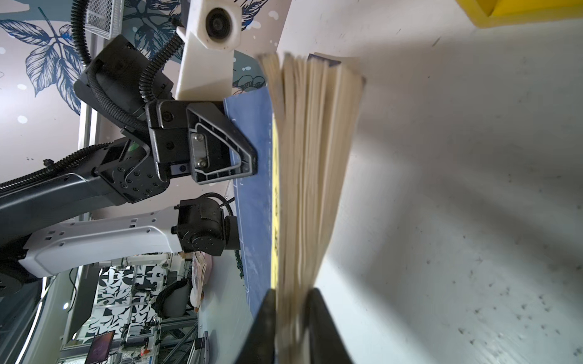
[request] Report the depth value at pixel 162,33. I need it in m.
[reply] Roughly 0.489 m
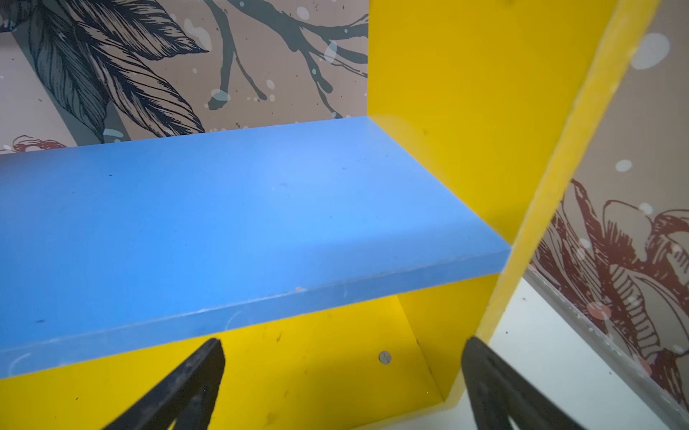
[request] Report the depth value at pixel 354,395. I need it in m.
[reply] Roughly 0.172 m
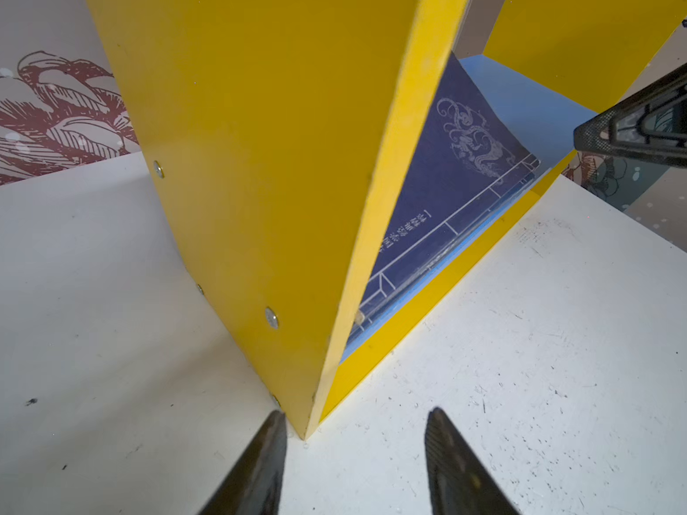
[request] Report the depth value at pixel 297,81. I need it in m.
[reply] Roughly 0.060 m
